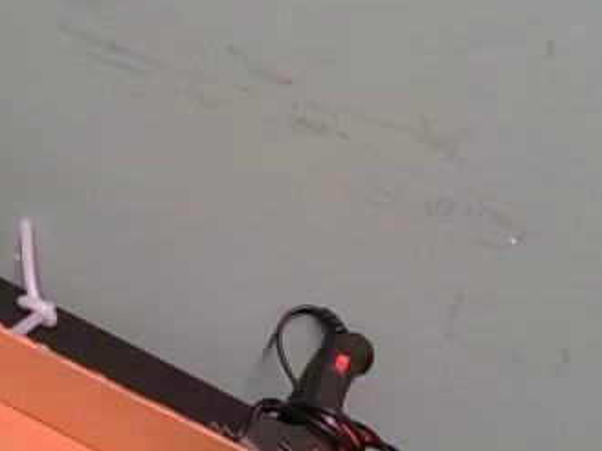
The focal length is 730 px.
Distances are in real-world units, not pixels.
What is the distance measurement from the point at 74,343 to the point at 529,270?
0.257 metres

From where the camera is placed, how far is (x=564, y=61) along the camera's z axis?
14.25 inches

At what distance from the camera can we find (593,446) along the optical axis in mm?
409

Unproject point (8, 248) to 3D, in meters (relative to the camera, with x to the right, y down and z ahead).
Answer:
(-0.187, 0.014, 0.447)

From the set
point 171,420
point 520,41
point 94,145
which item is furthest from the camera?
point 94,145

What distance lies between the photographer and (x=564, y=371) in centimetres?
40.1

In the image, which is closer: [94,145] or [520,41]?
[520,41]

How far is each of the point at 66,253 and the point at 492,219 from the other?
9.85 inches

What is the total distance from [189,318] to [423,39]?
0.204 m

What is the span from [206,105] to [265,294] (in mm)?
112

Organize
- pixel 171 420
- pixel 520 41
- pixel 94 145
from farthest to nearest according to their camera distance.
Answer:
pixel 94 145 → pixel 520 41 → pixel 171 420

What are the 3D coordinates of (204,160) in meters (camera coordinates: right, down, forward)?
(-0.054, -0.036, 0.406)

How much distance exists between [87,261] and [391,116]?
0.660 feet

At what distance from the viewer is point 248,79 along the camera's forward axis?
391 mm

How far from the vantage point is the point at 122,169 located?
0.417 m

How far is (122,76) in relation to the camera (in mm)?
403

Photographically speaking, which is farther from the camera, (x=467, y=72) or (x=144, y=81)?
(x=144, y=81)

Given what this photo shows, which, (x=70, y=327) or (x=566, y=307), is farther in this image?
(x=70, y=327)

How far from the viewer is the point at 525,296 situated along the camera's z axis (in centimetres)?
39.4

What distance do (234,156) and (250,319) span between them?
3.82 inches

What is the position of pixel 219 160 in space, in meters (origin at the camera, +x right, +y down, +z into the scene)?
(-0.046, -0.036, 0.405)

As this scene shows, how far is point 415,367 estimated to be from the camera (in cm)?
41.7

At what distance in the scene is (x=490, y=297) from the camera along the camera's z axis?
0.398 metres
